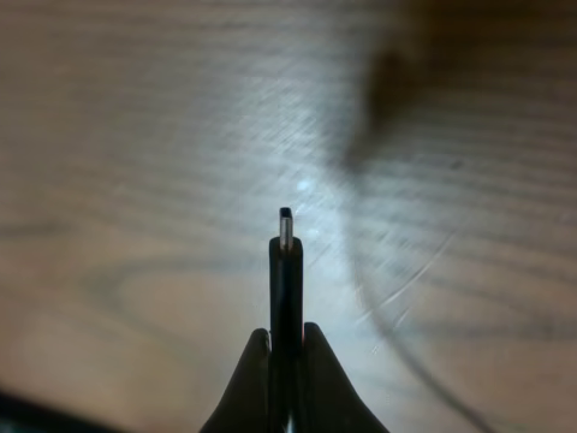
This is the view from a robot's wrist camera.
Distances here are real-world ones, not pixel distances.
Question: What is the direct line distance between the spot at (492, 373) and the spot at (290, 63)? Round it.
Answer: 13cm

Question: How far is the spot at (504, 303) away from the spot at (474, 298)? Round it.
Answer: 1cm

Question: Tell me the distance between the camera and the spot at (290, 63). Round it.
Answer: 10cm

Question: Which is the more distant of the spot at (360, 328) and the spot at (474, 298)?
Answer: The spot at (360, 328)

Question: Estimate the distance from the camera to the spot at (492, 373). Round it.
Answer: 15cm

Question: what depth is the spot at (298, 200) at
Round it.
Answer: 12cm

